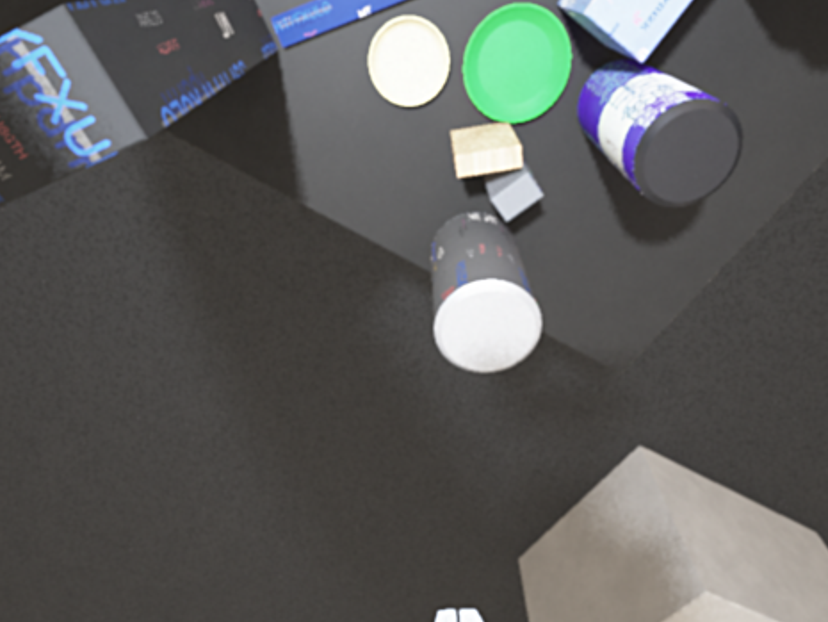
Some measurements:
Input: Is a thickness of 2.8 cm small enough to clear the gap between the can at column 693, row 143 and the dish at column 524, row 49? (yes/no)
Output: no
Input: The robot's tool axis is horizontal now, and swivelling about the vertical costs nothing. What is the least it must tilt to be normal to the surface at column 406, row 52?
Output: ~90 deg
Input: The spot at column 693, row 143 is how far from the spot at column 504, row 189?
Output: ~11.5 cm
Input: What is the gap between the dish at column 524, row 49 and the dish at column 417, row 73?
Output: ~1.0 cm
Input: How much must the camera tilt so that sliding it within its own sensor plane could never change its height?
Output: ~29 deg
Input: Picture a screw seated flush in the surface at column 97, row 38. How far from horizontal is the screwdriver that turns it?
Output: ~0 deg
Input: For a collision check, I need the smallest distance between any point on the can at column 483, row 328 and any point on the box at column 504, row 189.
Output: ~1.8 cm
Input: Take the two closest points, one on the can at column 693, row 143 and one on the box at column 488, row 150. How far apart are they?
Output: ~4.7 cm
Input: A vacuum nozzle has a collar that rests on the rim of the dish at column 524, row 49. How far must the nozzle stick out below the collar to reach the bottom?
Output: ~0.8 cm
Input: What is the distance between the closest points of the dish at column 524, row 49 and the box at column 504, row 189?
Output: ~1.8 cm
